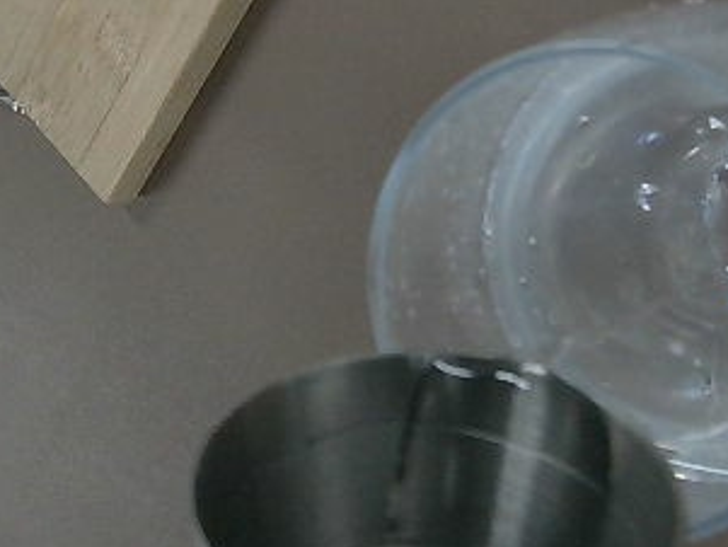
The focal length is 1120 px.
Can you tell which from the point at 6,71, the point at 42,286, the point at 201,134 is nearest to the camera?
the point at 201,134

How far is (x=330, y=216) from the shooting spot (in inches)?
15.56

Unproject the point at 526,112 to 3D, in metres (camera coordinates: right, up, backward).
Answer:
(0.022, 0.022, -0.151)

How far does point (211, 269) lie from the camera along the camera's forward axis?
0.428m

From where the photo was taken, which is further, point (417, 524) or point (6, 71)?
point (6, 71)

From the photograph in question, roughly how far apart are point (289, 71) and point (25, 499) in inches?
9.49

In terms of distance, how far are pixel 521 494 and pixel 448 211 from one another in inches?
1.77

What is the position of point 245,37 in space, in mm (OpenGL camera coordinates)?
(-43, 86, -404)

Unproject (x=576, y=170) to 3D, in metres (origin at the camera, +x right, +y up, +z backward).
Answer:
(0.030, 0.015, -0.162)

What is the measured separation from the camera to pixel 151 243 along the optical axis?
1.453 ft

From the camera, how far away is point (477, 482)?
174mm

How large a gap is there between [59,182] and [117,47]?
0.077 m

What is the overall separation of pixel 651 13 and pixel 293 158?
0.139 metres

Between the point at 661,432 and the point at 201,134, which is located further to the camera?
the point at 201,134

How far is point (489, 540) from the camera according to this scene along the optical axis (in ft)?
0.577

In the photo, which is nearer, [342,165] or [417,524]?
[417,524]

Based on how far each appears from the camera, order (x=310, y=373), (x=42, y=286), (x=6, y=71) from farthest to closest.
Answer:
(x=42, y=286)
(x=6, y=71)
(x=310, y=373)

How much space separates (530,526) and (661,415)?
0.084 feet

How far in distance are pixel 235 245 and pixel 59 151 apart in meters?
0.084

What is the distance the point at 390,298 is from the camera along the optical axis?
0.528 ft

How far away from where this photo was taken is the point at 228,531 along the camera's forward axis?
165 mm

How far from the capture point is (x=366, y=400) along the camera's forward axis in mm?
173

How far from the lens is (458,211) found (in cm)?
16.0
